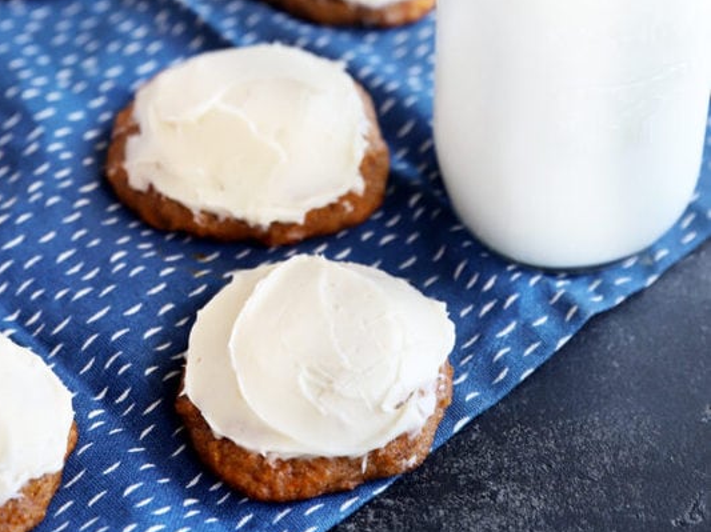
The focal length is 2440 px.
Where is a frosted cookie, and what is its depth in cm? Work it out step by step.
Location: (250, 148)
Edges: (108, 151), (386, 148)
Apparent size = √((386 − 108)² + (151 − 148)²) = 278 px
Physical size ≈ 7.0 cm
Depth = focal length × physical size / apparent size = 2440 × 7.0 / 278 = 61.4 cm
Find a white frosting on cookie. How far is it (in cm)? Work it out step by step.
Location: (318, 358)
Edges: (187, 366), (451, 347)
Apparent size = √((451 − 187)² + (366 − 347)²) = 265 px
Physical size ≈ 6.0 cm
Depth = focal length × physical size / apparent size = 2440 × 6.0 / 265 = 55.2 cm
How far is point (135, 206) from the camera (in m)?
0.623
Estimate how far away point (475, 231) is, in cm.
61.3
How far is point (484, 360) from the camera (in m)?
0.583
